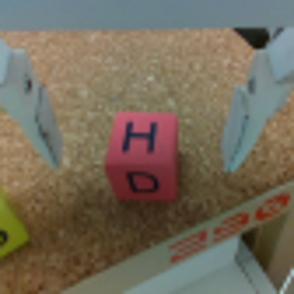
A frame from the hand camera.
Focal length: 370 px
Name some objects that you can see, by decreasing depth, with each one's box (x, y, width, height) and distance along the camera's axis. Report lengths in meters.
- white cardboard box: [63, 182, 231, 112], 0.218 m
- yellow cube: [0, 189, 28, 70], 0.187 m
- pink letter cube: [105, 112, 73, 88], 0.184 m

